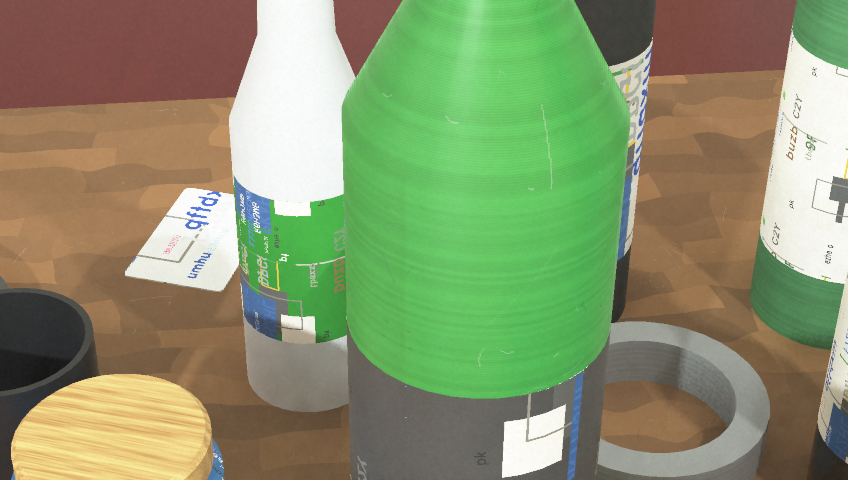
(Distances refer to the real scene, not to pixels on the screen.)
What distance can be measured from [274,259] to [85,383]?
0.424 feet

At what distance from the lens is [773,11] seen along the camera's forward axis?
2496mm

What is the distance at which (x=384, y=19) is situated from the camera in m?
2.462

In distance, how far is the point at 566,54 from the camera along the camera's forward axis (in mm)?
439

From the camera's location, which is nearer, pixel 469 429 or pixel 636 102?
pixel 469 429

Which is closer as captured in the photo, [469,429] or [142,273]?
[469,429]

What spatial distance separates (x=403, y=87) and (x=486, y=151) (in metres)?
0.031

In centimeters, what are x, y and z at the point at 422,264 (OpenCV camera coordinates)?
(0.0, 0.7, 45.5)

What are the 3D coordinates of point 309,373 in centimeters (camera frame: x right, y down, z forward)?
(-5.1, 6.0, 69.4)

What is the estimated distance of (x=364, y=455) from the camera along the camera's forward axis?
1.712ft

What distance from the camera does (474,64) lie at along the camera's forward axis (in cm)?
43.1

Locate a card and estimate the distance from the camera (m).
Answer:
(192,243), 0.815 m

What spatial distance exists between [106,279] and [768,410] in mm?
338

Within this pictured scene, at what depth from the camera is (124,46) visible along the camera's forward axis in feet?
7.807

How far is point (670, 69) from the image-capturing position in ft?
7.654

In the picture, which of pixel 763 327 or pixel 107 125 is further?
pixel 107 125

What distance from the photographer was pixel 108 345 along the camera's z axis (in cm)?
74.6

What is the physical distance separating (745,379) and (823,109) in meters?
0.125
